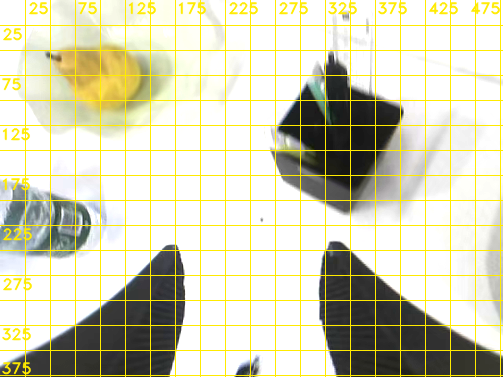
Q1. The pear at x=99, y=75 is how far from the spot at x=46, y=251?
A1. Around 17.9 cm

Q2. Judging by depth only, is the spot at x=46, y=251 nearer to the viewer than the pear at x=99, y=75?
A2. Yes

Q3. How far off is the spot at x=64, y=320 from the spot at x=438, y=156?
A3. Around 39.5 cm

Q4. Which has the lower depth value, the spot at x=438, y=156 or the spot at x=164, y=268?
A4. The spot at x=164, y=268

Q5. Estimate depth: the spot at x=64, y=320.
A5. Around 38.7 cm

